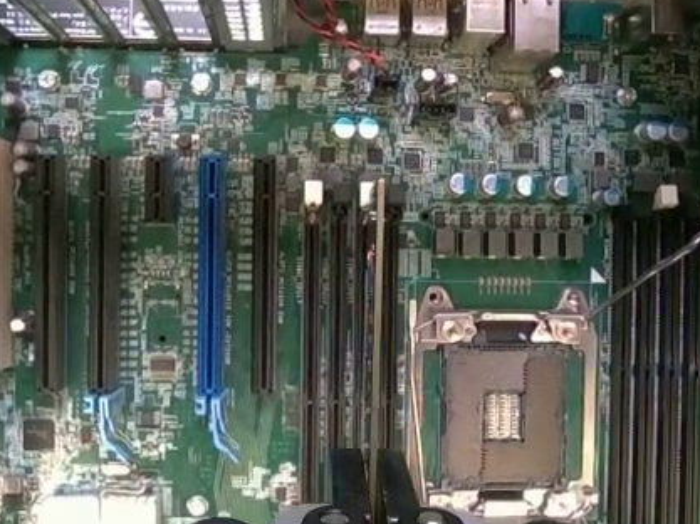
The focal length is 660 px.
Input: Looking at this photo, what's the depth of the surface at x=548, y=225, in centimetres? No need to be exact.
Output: about 27 centimetres
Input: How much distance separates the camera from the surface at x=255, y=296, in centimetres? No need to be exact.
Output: about 25 centimetres
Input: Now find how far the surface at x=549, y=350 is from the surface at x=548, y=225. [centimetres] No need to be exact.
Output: about 5 centimetres
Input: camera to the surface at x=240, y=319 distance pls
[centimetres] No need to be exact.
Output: about 26 centimetres
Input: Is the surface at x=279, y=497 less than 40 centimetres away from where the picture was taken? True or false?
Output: true
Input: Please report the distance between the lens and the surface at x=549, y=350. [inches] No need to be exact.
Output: about 11 inches
